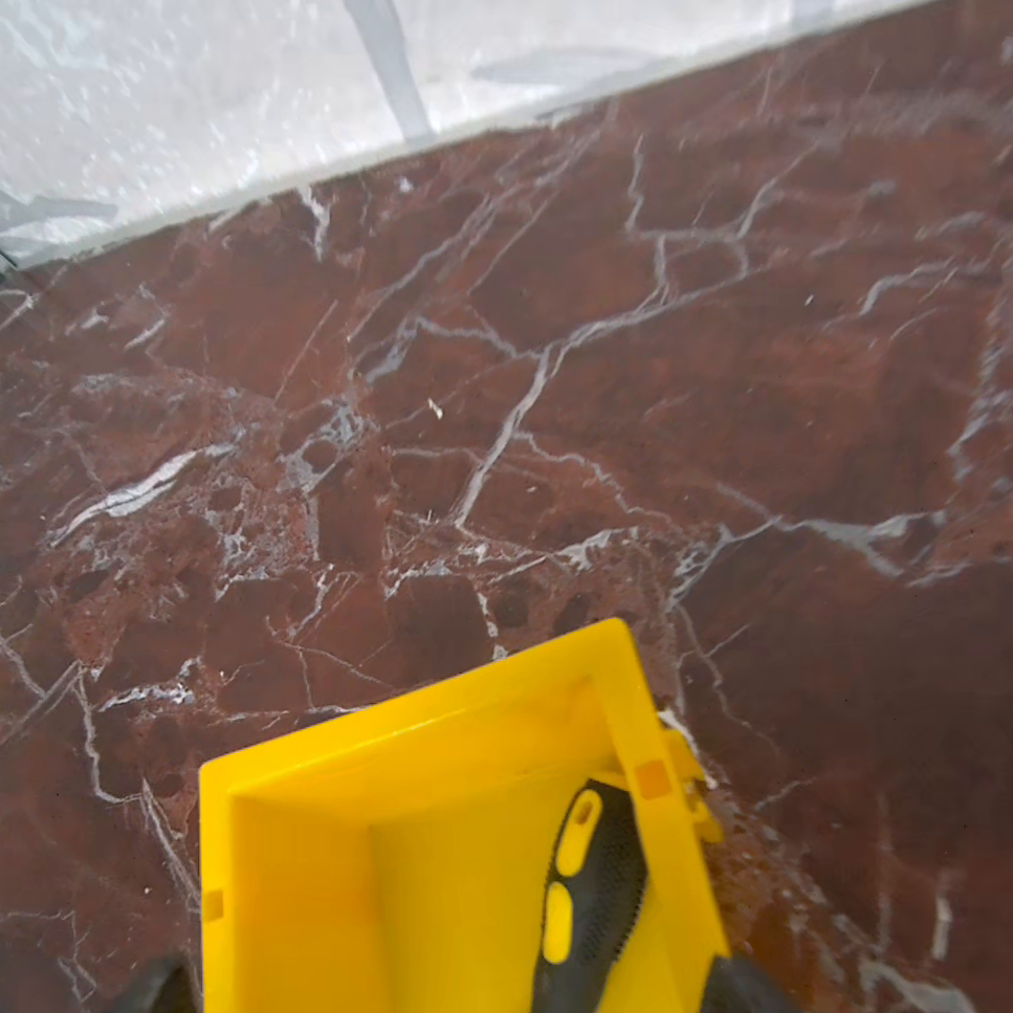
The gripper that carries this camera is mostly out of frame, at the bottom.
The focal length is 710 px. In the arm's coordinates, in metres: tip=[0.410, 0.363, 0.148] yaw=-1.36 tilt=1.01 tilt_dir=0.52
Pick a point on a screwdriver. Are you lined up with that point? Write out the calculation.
Screwdriver: at (587, 933)
Spot straight below the gripper: (639, 972)
Gap right in the picture ~ -0.008 m
Gap up in the picture ~ 0.009 m
Picture right, in the arm's axes = (cos(yaw), sin(yaw)) = (cos(-1.36), sin(-1.36)) = (0.209, -0.978)
Picture up, in the arm's axes = (-sin(yaw), cos(yaw)) = (0.978, 0.209)
Move = gap right * picture right + gap up * picture up = -0.008 * (0.209, -0.978) + 0.009 * (0.978, 0.209) = (0.007, 0.010) m
New position = tip + move = (0.410, 0.363) + (0.007, 0.010) = (0.417, 0.373) m
Length of the move = sqrt(0.007**2 + 0.010**2) = 0.012 m
Lined up (within 0.02 m)? 0.012 < 0.02, so yes
